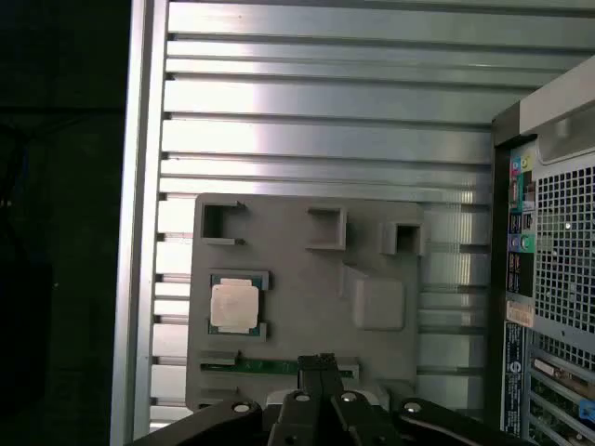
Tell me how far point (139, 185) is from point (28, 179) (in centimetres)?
112.7

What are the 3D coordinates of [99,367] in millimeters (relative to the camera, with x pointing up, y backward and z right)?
(-455, -1182, -636)

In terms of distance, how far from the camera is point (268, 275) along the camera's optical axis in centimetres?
34.0

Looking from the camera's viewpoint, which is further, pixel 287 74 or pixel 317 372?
pixel 287 74

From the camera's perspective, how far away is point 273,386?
345 mm

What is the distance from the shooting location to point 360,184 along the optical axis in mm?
360

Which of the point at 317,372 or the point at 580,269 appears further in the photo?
the point at 580,269

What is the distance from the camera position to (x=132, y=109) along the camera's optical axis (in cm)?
36.2

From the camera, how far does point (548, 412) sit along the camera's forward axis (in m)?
0.306

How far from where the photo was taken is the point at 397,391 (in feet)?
1.111

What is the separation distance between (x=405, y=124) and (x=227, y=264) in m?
0.221

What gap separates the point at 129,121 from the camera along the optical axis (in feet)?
1.188

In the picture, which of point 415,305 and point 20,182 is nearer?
point 415,305

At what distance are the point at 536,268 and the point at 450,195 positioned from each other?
0.100 m

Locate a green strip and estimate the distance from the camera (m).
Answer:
[264,367], 0.336 m

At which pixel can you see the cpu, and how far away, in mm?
(234,306), 336 mm

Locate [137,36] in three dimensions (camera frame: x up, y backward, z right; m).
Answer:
(0.189, -0.363, -0.158)

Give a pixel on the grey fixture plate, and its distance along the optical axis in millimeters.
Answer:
(308, 279), 351 millimeters

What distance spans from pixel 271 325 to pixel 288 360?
36 mm

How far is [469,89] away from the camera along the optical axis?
0.361 m
